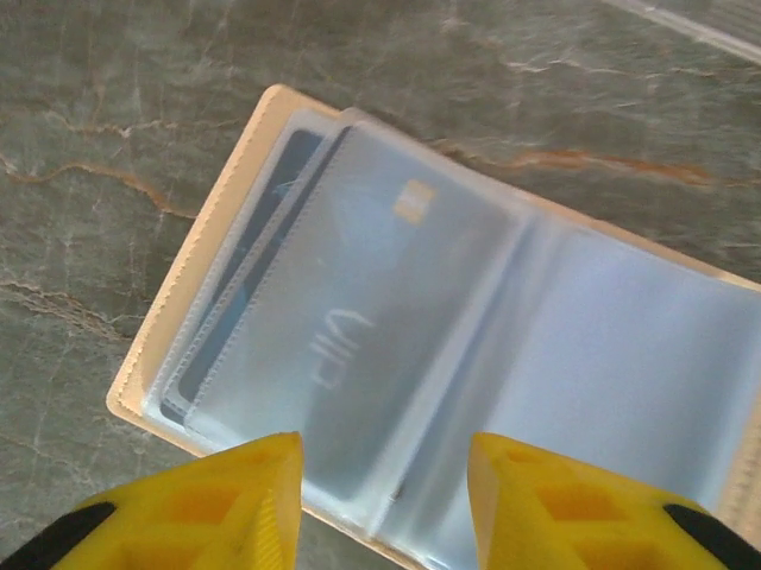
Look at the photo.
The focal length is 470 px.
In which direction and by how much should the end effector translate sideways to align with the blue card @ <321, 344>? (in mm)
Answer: 17 mm to the left
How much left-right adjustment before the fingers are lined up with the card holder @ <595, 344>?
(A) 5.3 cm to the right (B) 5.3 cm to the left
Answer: (A) 5.3 cm to the right
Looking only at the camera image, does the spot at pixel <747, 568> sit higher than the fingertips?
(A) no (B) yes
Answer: (A) no
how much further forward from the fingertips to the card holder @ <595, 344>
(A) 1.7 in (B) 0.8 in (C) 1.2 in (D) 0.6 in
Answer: (C) 1.2 in
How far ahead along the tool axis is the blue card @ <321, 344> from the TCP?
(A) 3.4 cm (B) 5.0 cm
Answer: (A) 3.4 cm
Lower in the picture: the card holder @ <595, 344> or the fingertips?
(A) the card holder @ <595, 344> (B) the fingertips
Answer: (B) the fingertips
